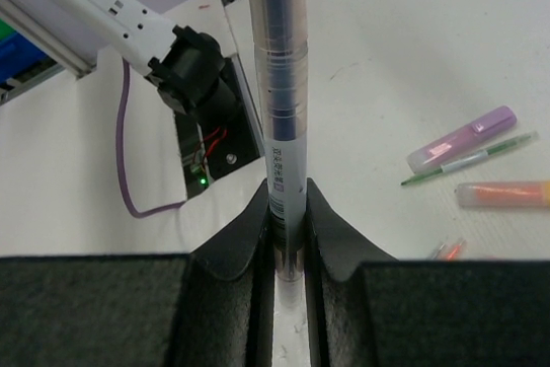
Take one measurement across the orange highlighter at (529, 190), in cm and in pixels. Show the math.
Real size: about 2.3 cm
Endpoints: (529, 181), (529, 207)
Size in the image = 207 - 181 = 26 px
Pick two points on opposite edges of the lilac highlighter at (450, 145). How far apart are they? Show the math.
Real size: about 11.8 cm
Endpoints: (410, 167), (513, 113)
Size in the image = sqrt((513 - 410)^2 + (167 - 113)^2) = 116 px
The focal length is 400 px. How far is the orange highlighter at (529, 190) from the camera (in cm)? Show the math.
Distance = focal length * real size / size in the image = 400 * 2.3 / 26 = 35.4 cm
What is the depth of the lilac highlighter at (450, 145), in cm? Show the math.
Distance = focal length * real size / size in the image = 400 * 11.8 / 116 = 40.7 cm
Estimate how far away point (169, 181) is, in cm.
55.1
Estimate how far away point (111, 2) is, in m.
0.414
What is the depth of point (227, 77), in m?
0.592
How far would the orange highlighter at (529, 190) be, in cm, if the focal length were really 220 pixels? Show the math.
Distance = focal length * real size / size in the image = 220 * 2.3 / 26 = 19.5 cm
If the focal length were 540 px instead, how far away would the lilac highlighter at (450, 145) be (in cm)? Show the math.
Distance = focal length * real size / size in the image = 540 * 11.8 / 116 = 54.9 cm
